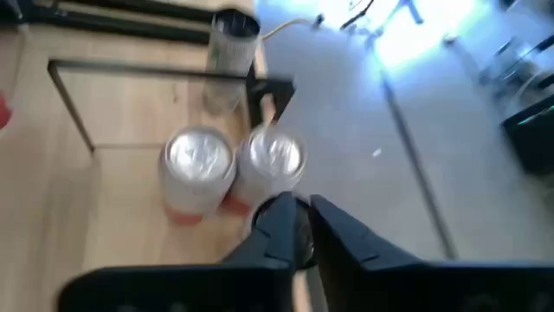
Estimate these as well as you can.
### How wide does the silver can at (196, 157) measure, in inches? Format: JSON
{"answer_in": 2.3}

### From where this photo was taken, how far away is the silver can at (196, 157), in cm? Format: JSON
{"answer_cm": 22.5}

